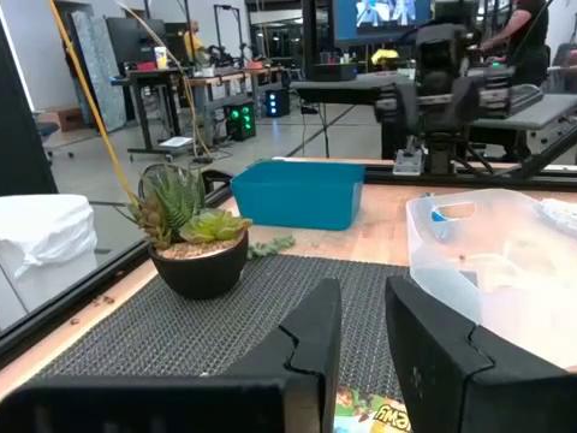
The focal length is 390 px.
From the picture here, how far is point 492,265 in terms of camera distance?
1.409 feet

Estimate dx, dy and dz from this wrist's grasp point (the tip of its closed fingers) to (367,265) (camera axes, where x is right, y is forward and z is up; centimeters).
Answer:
(7.4, 34.8, -3.8)

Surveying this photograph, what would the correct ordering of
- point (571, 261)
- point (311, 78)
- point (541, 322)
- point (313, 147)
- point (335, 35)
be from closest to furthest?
point (541, 322), point (571, 261), point (335, 35), point (311, 78), point (313, 147)

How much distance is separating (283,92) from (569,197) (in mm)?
4580

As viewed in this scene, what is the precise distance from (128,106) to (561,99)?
439.8 cm

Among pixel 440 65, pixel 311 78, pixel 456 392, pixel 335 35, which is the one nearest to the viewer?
pixel 456 392

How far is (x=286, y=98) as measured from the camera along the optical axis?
491.6cm

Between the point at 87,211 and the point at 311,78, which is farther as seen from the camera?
the point at 87,211

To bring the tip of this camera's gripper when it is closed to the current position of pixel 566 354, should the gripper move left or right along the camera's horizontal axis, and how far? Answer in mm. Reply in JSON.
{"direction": "right", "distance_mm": 193}

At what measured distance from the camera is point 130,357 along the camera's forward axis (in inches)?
13.50

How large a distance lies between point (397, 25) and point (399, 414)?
4.256 feet

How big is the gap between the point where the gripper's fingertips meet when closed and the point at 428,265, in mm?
256

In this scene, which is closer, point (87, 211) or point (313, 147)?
point (87, 211)

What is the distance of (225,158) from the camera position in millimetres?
3888

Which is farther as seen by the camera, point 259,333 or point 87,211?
point 87,211

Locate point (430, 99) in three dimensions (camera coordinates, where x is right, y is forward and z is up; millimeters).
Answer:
(190, 503, 156)

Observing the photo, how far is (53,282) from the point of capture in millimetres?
1415

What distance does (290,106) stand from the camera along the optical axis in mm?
4984

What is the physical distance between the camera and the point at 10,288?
4.669 ft

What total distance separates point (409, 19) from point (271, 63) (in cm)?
357.1

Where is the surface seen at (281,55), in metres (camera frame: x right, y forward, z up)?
(-0.066, 4.537, 1.857)

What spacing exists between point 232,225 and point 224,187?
31.7 centimetres

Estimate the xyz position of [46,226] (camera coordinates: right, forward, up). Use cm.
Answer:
(-79.1, 134.4, -3.4)

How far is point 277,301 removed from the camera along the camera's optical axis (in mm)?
404

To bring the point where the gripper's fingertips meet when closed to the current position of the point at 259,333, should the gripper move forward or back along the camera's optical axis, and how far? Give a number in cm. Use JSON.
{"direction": "forward", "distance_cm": 24.9}

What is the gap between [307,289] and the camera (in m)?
0.42

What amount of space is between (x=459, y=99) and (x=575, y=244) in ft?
0.72
